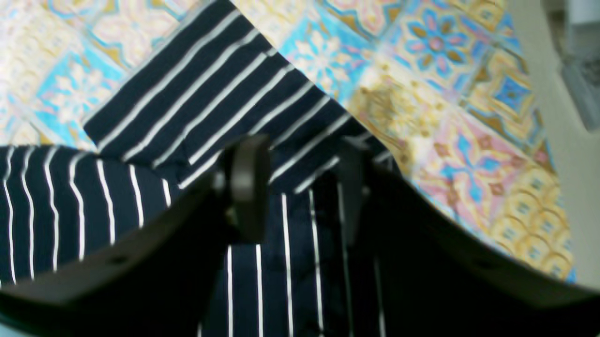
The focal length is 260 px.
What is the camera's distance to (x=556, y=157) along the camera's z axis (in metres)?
0.251

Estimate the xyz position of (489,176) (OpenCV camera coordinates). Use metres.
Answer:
(0.183, 0.008, 0.247)

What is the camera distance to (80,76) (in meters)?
0.254

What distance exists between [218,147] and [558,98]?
1.136 ft

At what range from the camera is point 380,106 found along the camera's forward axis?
25.4cm

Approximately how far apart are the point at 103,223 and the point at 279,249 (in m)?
0.163

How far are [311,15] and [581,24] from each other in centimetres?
27.0

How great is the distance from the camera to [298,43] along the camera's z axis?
0.261m

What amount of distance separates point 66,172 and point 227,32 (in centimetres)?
20.5

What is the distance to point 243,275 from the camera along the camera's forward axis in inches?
9.01

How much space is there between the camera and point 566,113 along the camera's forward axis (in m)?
0.257

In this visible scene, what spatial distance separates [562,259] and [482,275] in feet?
0.956

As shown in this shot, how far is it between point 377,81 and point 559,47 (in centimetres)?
20.2

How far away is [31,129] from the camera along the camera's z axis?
0.809ft

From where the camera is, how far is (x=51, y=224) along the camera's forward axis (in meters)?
0.234

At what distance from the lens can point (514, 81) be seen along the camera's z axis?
26.1 cm

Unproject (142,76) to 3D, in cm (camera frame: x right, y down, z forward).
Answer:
(-15.7, -9.2, 25.4)

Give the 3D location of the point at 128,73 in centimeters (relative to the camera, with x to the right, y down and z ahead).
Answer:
(-17.1, -9.5, 25.4)
